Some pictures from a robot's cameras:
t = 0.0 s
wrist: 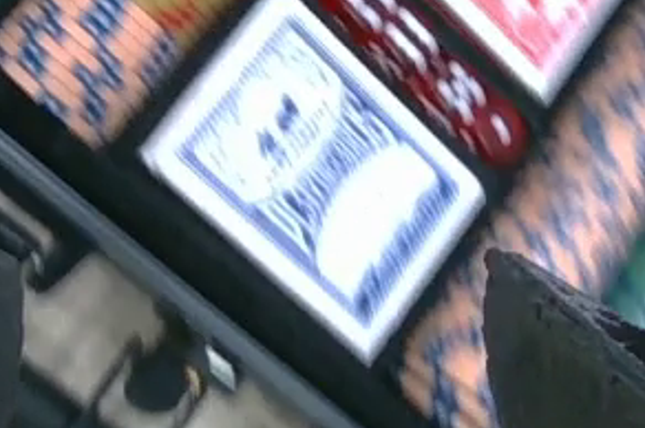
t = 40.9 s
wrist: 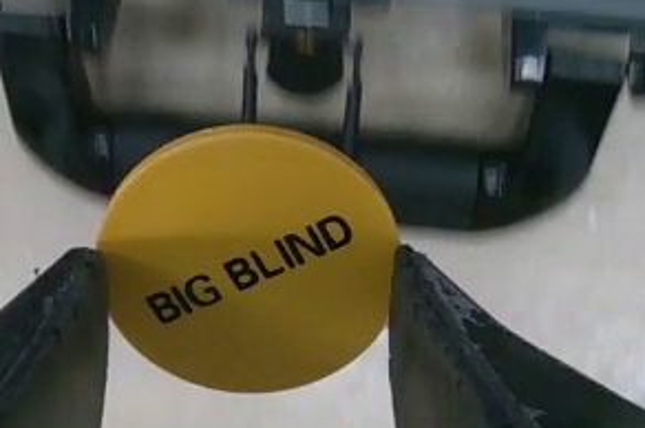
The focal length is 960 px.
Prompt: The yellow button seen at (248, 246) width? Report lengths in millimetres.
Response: 43 mm

